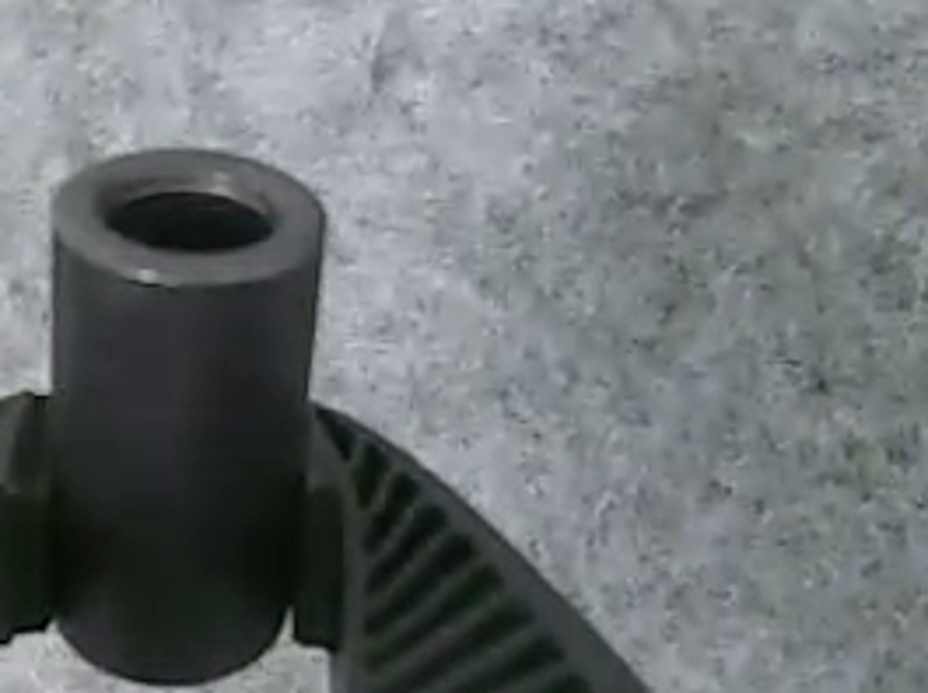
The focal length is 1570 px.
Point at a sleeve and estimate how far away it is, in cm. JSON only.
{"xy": [187, 344], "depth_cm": 11.1}
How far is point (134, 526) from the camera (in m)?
0.118
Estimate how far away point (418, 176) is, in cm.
24.8
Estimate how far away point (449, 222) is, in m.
0.244
